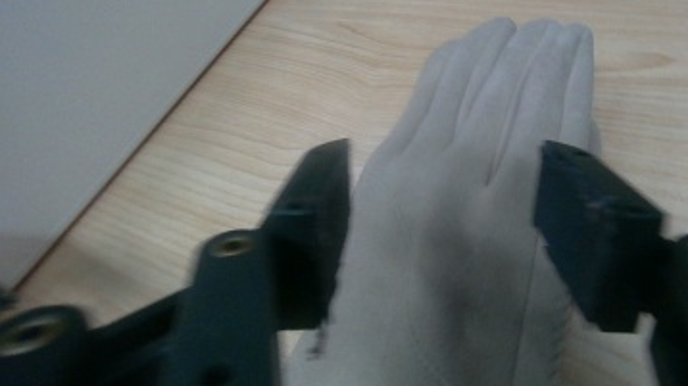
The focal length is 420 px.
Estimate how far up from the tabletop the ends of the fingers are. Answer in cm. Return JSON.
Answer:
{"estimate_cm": 6.2}
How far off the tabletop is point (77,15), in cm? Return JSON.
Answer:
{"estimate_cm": 7.2}
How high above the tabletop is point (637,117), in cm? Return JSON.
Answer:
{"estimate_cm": 0.0}
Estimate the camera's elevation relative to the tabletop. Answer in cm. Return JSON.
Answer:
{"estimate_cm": 15.8}
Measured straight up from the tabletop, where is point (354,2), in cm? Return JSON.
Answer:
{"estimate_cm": 0.0}
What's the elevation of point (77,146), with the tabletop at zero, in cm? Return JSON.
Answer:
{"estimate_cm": 2.9}
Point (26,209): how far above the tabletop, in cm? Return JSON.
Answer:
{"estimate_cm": 2.6}
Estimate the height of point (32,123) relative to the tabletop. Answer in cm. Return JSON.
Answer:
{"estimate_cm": 5.1}
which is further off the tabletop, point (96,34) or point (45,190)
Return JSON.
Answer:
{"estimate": "point (96,34)"}
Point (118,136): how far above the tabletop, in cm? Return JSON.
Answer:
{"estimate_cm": 1.6}
